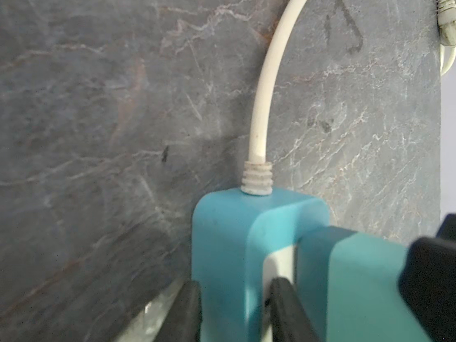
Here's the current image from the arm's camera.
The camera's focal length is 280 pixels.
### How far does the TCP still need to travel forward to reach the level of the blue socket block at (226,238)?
0.8 centimetres

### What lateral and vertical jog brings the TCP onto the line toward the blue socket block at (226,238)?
right by 0.0 centimetres; up by 1.8 centimetres

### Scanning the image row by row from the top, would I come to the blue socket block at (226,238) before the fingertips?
yes

